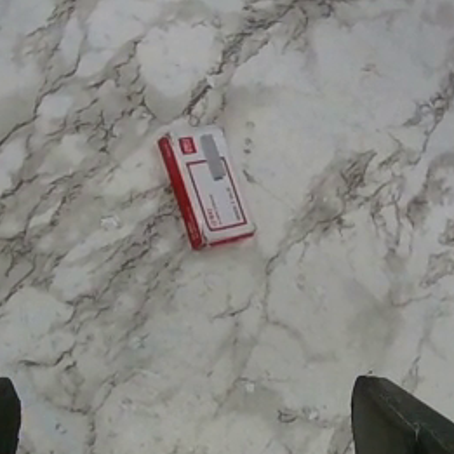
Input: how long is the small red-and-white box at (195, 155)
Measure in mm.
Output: 70 mm.
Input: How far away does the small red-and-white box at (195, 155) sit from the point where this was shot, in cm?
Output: 39.6 cm.
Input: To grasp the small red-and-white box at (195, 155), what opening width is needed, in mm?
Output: 40 mm.
